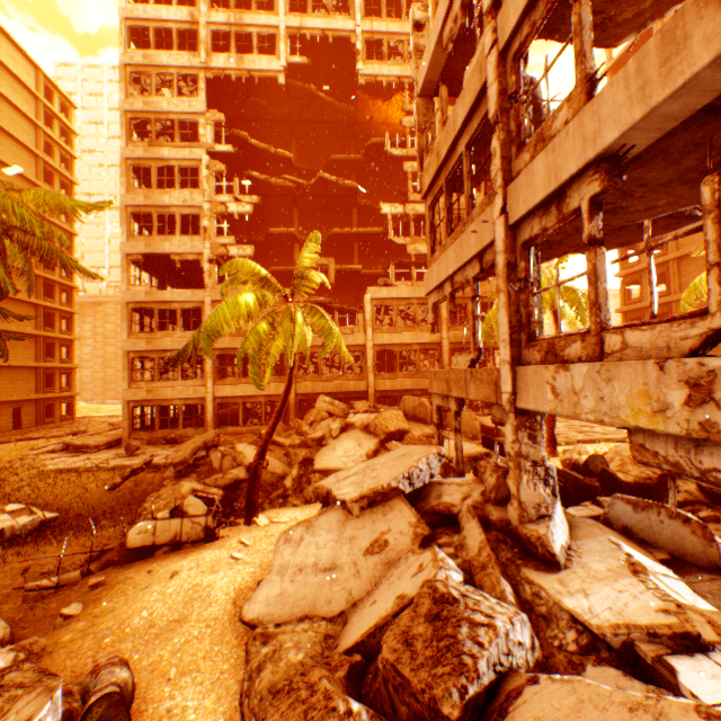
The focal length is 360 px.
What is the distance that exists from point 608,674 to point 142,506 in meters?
14.6

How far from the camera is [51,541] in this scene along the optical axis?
1073cm

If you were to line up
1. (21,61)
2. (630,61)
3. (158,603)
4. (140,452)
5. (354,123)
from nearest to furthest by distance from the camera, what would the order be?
(630,61), (158,603), (140,452), (354,123), (21,61)

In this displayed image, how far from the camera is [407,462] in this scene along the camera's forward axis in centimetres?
861

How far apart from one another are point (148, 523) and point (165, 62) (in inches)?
1098

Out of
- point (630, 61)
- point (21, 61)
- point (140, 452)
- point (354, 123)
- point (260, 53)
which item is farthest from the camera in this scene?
point (21, 61)

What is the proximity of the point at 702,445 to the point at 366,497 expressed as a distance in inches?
229

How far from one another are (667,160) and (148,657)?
9.90 meters

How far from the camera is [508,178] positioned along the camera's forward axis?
606 centimetres

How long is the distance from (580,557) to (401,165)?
3120cm

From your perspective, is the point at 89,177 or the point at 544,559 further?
the point at 89,177

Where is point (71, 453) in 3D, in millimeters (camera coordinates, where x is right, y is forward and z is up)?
(-16420, 20484, -5281)

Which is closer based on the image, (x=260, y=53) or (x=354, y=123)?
(x=260, y=53)

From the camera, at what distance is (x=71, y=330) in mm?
40250

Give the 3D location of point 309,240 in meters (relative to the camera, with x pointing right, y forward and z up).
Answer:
(-1.65, 11.59, 3.86)

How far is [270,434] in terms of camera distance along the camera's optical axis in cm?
1106

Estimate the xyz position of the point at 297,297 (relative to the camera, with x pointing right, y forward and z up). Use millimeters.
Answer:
(-4019, 23172, 4019)

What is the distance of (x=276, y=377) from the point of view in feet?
74.9

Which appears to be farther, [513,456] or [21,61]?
[21,61]

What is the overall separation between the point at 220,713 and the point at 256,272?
32.7 feet

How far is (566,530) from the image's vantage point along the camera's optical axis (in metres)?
5.96

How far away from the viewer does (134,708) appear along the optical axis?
14.9 feet

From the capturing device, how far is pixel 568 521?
633 cm
